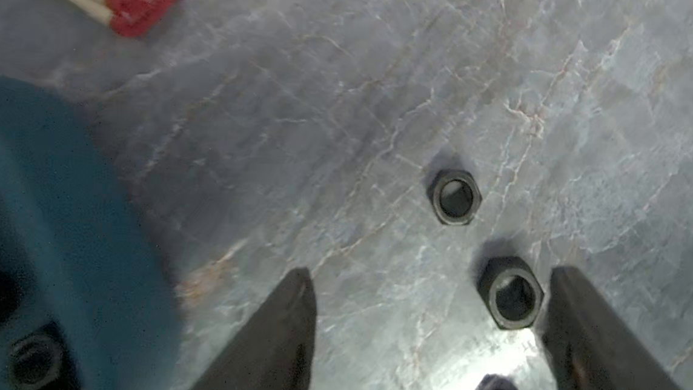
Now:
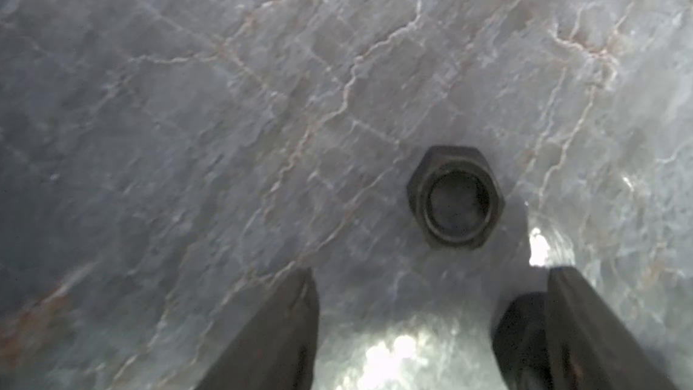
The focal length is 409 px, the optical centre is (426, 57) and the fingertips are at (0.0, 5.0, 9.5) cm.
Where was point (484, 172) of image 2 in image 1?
[472, 186]
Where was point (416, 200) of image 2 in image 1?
[433, 202]
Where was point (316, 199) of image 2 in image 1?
[375, 201]
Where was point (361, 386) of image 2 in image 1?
[400, 320]
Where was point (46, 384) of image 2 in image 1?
[214, 314]
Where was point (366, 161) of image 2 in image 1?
[403, 179]
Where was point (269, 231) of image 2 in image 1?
[348, 220]
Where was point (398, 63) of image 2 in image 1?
[421, 122]
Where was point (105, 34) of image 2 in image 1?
[264, 106]
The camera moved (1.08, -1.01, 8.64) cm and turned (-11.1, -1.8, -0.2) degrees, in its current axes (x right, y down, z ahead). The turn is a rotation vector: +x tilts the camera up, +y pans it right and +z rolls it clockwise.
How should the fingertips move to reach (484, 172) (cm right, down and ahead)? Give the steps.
In image 1: (472, 186)
Lens distortion: small, but non-square pixels can throw off triangulation
Depth ≈ 10.0 cm
Right of the camera ≈ 1.4 cm
Down from the camera ≈ 2.6 cm
Offset = (right, down, depth) - fingertips = (1.4, 2.6, 10.0) - (0.0, 5.0, 9.5) = (1.4, -2.4, 0.5) cm
Between the fingers? no
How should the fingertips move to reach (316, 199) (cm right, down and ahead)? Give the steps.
In image 1: (375, 201)
Lens distortion: small
With the camera's turn undone = (375, 201) rotated by (11.1, 1.8, 0.2) degrees = (390, 116)
Shift in y = 116 - 199 = -83 px
Pixels from centre = 116 - 57 = 59 px
Depth = (focal length * move down - pixels from centre * move ahead) / shift = (409 * (-1.01) - 59 * 8.64) / (-83) = (-413.09 - 509.76) / (-83) = -922.85 / (-83) = 11.1 cm
Right of the camera ≈ -3.0 cm
Down from the camera ≈ 3.6 cm
Offset = (right, down, depth) - fingertips = (-3.0, 3.6, 11.1) - (0.0, 5.0, 9.5) = (-3.0, -1.4, 1.6) cm
Between the fingers? no
